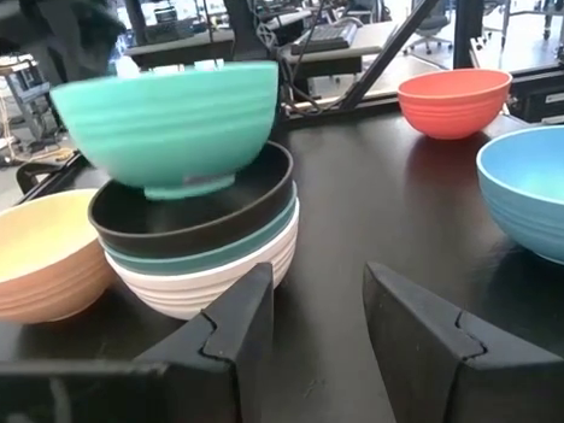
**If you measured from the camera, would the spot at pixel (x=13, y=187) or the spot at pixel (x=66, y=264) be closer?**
the spot at pixel (x=66, y=264)

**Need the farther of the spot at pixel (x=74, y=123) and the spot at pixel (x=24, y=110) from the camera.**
the spot at pixel (x=24, y=110)

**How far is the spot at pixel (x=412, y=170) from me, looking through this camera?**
494 millimeters

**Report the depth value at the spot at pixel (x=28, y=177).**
666 millimeters

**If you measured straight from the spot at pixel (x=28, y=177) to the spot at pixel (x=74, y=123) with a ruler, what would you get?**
556 millimeters

